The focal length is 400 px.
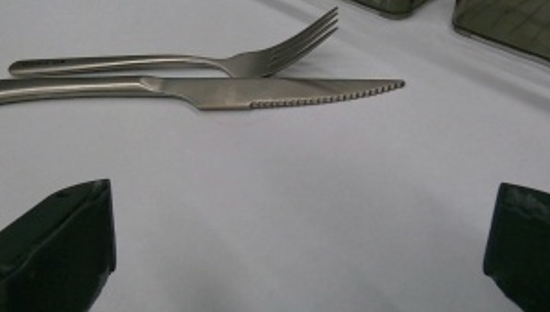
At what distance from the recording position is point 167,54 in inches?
8.87

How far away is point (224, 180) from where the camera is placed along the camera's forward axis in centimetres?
16.2

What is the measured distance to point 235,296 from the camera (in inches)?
5.13

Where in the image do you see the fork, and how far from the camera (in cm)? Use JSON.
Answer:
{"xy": [181, 58], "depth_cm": 21.3}

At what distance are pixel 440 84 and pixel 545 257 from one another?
0.127 metres

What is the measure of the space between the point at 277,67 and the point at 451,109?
0.082 m

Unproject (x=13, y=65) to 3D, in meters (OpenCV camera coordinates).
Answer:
(-0.153, -0.053, 0.227)

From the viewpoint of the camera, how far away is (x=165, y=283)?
13.5cm

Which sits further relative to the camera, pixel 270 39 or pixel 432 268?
pixel 270 39

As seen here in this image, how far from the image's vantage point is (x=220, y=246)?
5.62 inches

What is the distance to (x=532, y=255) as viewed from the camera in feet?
0.251

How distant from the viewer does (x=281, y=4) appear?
24.6cm

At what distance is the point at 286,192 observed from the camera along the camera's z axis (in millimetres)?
155

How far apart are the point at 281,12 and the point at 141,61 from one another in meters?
0.088

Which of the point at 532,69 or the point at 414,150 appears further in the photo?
the point at 532,69

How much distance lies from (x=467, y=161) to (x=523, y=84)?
0.055 meters

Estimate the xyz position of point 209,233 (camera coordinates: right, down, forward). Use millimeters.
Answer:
(-24, 29, 147)

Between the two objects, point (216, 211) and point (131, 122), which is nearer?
point (216, 211)
